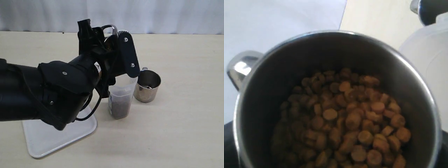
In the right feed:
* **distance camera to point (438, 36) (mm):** 287
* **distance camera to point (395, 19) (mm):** 387
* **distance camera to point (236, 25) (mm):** 407
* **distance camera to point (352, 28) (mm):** 528
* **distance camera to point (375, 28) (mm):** 443
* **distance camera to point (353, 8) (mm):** 537
